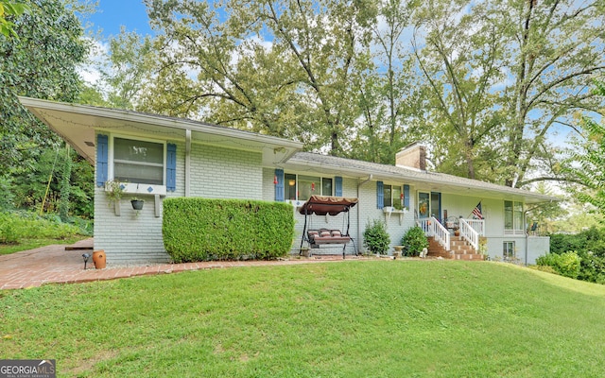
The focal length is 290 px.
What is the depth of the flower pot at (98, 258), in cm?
580.9
